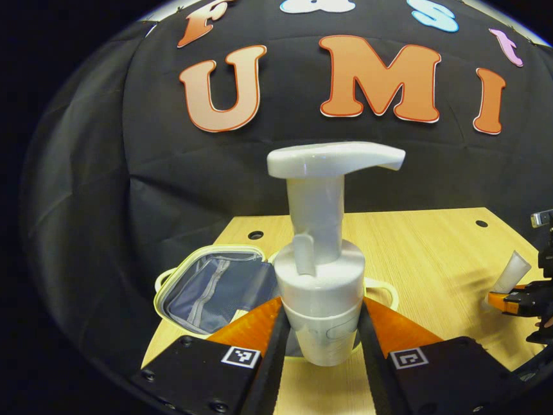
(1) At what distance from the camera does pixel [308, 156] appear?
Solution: About 7.4 centimetres
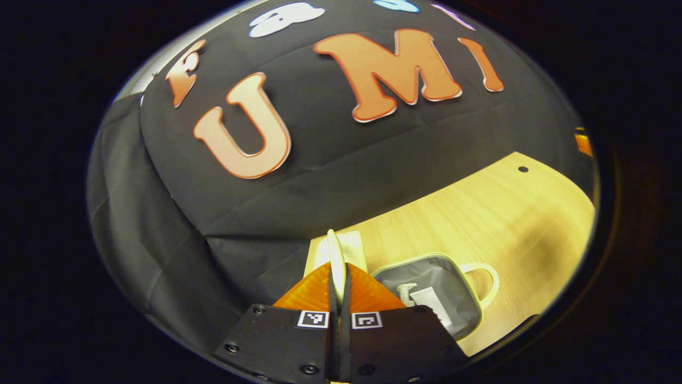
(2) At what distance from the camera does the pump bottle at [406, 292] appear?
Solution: About 29.9 centimetres
